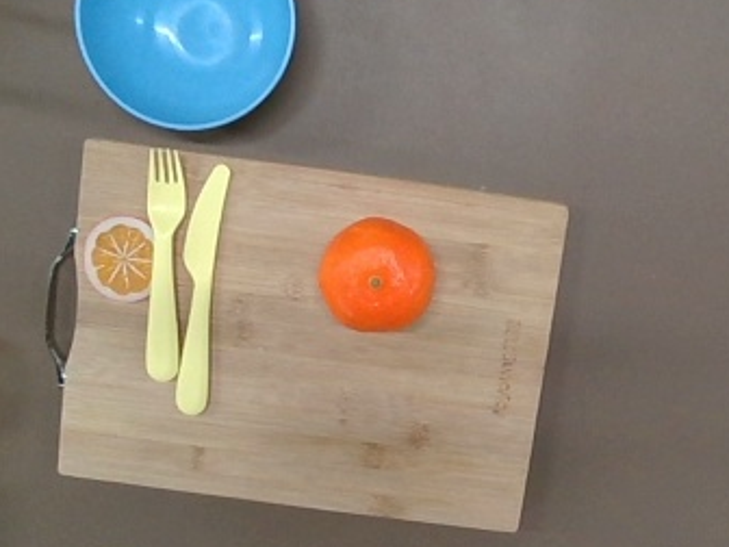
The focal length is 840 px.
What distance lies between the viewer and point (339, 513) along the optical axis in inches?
24.30

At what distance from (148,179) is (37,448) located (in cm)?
21.4

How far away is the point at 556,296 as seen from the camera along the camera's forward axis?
584 millimetres

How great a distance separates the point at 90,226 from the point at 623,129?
37.1cm

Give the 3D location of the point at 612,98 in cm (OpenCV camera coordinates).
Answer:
(17.1, -12.0, 56.2)

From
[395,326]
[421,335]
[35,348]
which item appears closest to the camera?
[395,326]

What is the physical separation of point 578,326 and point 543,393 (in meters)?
0.054

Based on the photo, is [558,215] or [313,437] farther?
[313,437]

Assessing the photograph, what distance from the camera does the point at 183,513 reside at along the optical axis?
24.70 inches

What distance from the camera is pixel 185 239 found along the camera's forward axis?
0.586 m

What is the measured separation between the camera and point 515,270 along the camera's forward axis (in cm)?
57.0

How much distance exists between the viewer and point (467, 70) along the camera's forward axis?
0.568m

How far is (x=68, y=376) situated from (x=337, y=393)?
187 mm

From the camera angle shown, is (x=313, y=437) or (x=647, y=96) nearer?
(x=647, y=96)

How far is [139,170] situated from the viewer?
0.582 m

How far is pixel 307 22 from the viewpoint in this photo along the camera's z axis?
0.573 meters

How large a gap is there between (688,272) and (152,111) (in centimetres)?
37.8

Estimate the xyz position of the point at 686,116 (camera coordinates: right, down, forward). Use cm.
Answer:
(22.3, -10.9, 55.9)

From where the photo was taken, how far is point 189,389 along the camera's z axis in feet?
1.963

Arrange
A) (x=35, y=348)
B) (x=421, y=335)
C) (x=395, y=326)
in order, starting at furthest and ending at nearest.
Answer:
(x=35, y=348) → (x=421, y=335) → (x=395, y=326)

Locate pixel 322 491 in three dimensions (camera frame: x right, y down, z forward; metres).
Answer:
(-0.029, 0.154, 0.604)

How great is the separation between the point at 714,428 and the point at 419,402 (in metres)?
0.215
